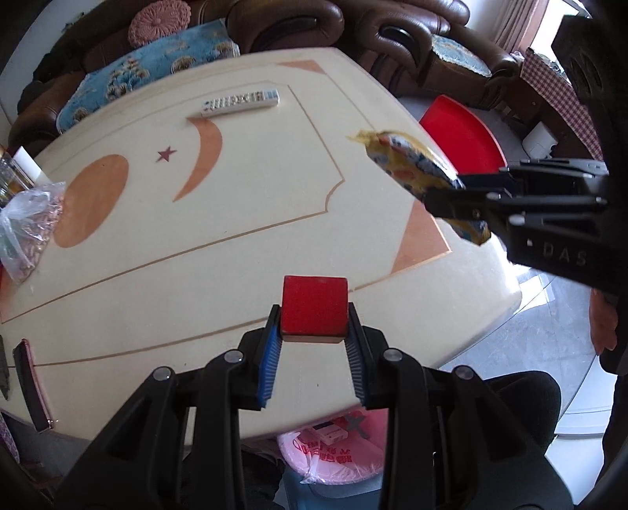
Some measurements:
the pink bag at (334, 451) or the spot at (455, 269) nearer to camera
the spot at (455, 269)

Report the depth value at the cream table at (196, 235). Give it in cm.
26.6 centimeters

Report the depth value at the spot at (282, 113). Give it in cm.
36.7 centimeters

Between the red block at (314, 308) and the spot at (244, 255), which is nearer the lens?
the red block at (314, 308)

